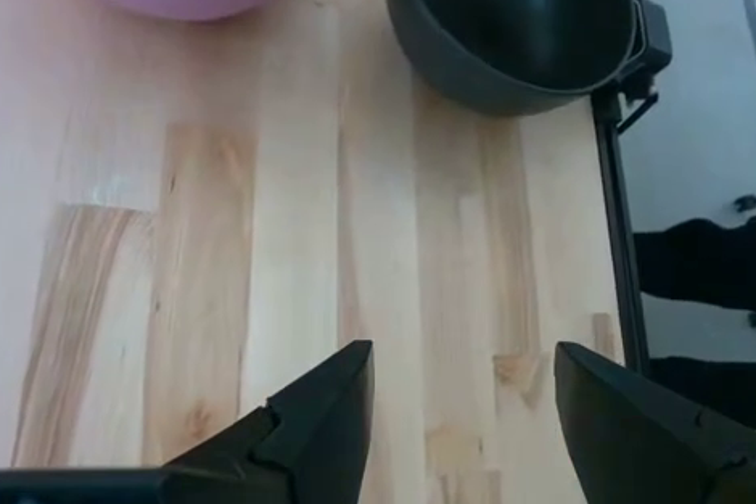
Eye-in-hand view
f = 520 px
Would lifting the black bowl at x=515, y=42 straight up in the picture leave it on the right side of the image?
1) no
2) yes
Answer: 2) yes
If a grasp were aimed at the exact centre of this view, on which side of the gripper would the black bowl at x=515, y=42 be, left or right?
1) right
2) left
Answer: 1) right
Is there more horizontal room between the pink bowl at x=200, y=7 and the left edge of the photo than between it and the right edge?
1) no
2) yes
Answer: 1) no
